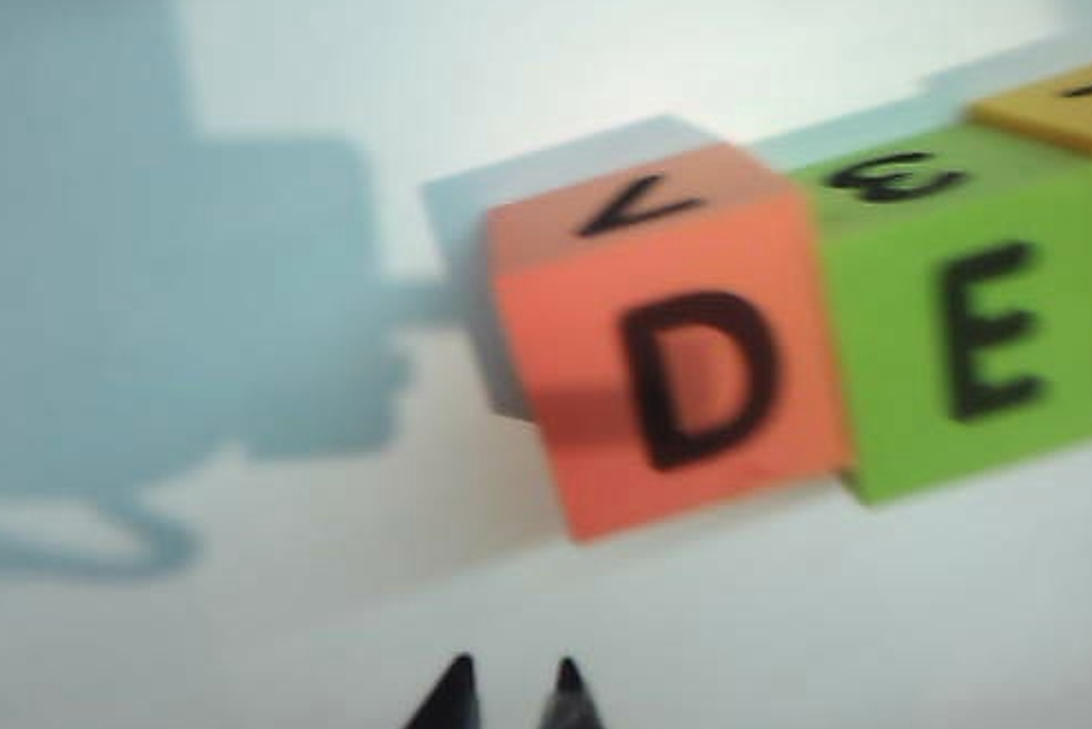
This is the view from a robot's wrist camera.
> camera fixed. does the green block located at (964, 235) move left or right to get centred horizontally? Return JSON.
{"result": "left"}
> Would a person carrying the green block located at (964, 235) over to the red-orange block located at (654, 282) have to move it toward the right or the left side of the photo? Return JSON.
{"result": "left"}
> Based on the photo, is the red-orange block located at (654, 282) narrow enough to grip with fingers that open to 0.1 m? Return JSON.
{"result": true}
